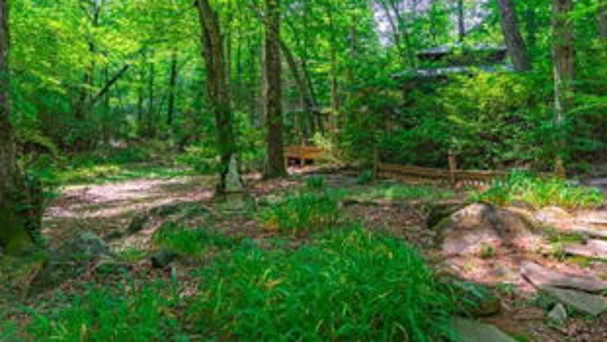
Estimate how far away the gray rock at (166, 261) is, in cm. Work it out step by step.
Edges: (148, 258), (180, 258)
True size ≈ 29.2 cm
Size in pixels = 180 - 148 = 32 px
Focal length ≈ 410 px
Distance = focal length * true size / size in pixels = 410 * 29.2 / 32 = 374.1 cm
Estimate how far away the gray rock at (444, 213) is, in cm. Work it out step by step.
Edges: (427, 228), (460, 202)
True size ≈ 44.4 cm
Size in pixels = sqrt((460 - 427)^2 + (228 - 202)^2) = 42 px
Distance = focal length * true size / size in pixels = 410 * 44.4 / 42 = 433.4 cm
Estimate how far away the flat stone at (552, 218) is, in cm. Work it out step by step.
Edges: (535, 212), (574, 221)
True size ≈ 38.8 cm
Size in pixels = sqrt((574 - 535)^2 + (221 - 212)^2) = 40 px
Distance = focal length * true size / size in pixels = 410 * 38.8 / 40 = 397.7 cm
